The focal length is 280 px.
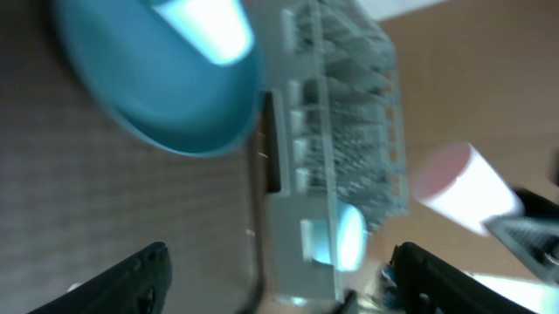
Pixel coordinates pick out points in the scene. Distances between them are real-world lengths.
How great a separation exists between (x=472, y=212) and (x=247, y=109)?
0.250 m

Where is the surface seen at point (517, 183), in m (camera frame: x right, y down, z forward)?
(0.632, 0.070, 0.752)

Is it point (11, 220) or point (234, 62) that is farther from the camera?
point (234, 62)

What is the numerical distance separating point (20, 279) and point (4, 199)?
0.053 m

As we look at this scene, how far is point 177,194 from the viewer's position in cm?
28.8

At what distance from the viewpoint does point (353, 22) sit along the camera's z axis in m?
0.543

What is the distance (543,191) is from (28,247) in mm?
1002

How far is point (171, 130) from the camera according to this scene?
27.9 cm

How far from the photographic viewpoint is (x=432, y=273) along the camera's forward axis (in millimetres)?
72

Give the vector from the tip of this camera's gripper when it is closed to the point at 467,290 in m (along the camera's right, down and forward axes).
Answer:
(0.042, -0.004, -0.033)

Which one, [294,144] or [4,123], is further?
[294,144]

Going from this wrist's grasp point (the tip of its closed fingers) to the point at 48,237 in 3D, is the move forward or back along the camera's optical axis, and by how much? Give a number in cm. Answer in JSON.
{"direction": "forward", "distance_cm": 10.2}

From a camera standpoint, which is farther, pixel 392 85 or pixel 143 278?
pixel 392 85

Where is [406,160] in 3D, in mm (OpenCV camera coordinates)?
(400, 8, 906)

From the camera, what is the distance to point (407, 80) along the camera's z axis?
0.887 m

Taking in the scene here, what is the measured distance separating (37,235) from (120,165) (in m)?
0.074

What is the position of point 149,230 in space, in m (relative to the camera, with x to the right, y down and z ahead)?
(-0.122, 0.068, 0.260)

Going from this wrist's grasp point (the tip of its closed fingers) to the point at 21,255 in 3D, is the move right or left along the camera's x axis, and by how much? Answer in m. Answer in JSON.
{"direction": "left", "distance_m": 0.170}

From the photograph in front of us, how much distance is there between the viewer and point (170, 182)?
28.3 cm

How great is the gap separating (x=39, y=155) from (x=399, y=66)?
36.66 inches

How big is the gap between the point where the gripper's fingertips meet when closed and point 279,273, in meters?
0.341

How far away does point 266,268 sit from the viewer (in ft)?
1.255

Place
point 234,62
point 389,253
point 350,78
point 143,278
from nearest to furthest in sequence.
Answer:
point 143,278 → point 234,62 → point 350,78 → point 389,253

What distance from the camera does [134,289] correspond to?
0.252 feet

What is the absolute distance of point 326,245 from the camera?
0.377 m

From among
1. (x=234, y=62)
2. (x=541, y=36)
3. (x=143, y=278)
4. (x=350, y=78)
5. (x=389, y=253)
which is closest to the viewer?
(x=143, y=278)

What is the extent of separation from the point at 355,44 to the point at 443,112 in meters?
0.432
